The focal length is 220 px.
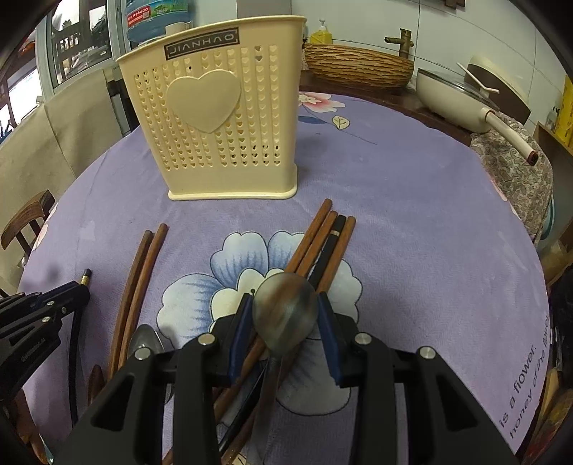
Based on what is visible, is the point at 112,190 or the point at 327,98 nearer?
the point at 112,190

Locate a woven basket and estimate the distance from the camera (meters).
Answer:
(358, 68), 0.445 meters

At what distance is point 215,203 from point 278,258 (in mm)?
85

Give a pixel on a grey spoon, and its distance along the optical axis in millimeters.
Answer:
(285, 315), 112 millimeters

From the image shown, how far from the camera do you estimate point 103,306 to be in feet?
0.416

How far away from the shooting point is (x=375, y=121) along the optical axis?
321mm

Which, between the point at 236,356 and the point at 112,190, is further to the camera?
the point at 112,190

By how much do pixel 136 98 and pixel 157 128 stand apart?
3.4 centimetres

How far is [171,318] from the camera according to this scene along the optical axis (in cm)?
12.6

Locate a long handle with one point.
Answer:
(511, 136)

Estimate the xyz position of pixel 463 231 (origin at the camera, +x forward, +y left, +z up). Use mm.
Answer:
(159, -168, 11)

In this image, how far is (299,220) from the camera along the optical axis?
0.179m

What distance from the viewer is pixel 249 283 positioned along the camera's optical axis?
5.65 inches

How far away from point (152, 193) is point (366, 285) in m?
0.232

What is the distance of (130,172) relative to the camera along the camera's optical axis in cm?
24.2

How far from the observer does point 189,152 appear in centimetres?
16.1

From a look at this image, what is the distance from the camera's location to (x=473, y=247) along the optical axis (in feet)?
0.481

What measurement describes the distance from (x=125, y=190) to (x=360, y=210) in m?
0.271

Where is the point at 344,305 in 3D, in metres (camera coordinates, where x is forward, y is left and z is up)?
(0.132, -0.037, -0.040)

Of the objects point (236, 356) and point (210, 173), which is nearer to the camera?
point (236, 356)
